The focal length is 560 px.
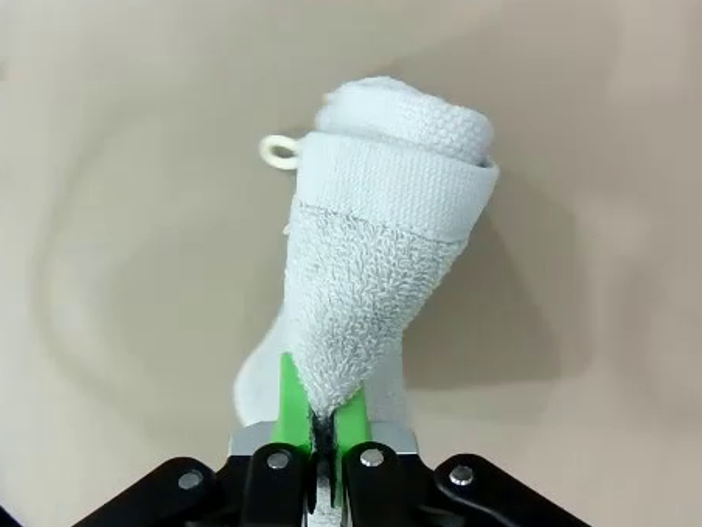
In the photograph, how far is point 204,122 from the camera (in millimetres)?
325

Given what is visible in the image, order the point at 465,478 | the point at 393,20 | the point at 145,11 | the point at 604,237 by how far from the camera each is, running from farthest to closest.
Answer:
1. the point at 145,11
2. the point at 393,20
3. the point at 604,237
4. the point at 465,478

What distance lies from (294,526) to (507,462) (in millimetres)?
213

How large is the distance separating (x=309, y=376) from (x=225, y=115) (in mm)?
230

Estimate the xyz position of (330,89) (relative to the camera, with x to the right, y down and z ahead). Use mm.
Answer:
(-10, -91, 287)

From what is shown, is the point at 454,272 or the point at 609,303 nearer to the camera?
the point at 609,303

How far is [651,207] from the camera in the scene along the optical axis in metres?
0.226

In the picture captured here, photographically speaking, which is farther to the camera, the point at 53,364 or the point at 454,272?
the point at 53,364

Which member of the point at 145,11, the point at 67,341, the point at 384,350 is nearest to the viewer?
the point at 384,350

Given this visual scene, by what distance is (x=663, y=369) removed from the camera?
0.232 metres

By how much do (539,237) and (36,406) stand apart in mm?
456

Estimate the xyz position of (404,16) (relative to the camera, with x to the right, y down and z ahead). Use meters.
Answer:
(0.028, -0.123, 0.263)

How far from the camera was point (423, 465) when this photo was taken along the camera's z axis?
107mm

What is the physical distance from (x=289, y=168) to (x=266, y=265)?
0.189 feet

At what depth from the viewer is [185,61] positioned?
1.069 feet

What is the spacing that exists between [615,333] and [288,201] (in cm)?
18.3

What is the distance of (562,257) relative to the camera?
24.8 centimetres

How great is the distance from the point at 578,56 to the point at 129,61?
284 mm

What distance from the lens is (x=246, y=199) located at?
31.9 cm

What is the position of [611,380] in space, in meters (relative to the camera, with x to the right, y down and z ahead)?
(0.123, 0.055, 0.244)

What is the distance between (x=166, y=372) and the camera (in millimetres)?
369

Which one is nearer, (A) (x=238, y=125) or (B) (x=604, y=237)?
(B) (x=604, y=237)

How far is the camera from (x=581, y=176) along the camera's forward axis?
23.8 centimetres
